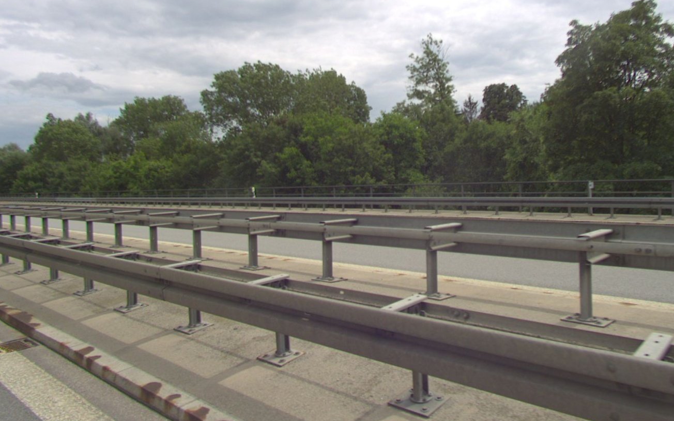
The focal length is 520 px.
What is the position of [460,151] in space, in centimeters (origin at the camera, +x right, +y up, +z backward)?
(1042, 483, -4256)

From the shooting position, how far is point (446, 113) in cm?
5370

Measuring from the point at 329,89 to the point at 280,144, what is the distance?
25159 millimetres

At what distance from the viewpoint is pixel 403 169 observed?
4582cm

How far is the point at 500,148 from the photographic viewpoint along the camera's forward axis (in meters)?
39.3

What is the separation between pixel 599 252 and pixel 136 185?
248ft

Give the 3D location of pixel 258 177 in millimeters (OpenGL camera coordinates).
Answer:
(-8182, 3359, -54441)

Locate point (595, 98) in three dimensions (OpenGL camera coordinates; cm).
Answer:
(1409, 594, -2696)

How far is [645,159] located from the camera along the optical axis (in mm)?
23160

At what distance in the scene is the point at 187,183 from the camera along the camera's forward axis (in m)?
66.0

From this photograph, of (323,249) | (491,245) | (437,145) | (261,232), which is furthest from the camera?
(437,145)

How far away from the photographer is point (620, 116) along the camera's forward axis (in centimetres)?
2313

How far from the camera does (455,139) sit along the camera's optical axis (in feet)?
155

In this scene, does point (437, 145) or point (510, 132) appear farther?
point (437, 145)

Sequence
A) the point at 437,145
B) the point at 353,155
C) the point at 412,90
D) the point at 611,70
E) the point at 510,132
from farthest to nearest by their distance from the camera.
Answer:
the point at 412,90 → the point at 437,145 → the point at 353,155 → the point at 510,132 → the point at 611,70

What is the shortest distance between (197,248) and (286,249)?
165cm

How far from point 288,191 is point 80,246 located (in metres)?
38.4

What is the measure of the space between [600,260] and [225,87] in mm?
61292

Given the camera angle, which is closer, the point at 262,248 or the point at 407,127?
the point at 262,248

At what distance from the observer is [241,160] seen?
48083mm

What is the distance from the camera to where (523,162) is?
3320 centimetres

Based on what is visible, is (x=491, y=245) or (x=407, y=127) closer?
(x=491, y=245)

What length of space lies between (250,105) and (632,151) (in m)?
55.0
